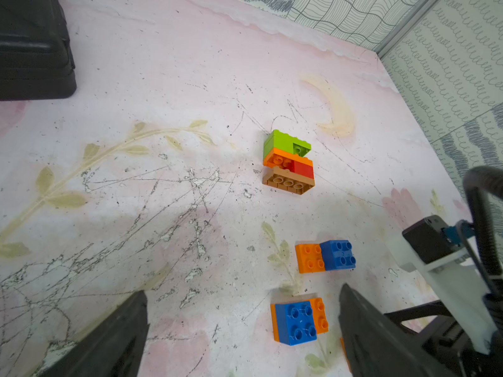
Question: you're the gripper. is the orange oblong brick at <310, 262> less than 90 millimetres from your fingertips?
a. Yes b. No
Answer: b

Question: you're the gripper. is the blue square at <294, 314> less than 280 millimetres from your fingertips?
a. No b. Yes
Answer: b

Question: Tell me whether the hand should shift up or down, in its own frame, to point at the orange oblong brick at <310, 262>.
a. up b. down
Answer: b

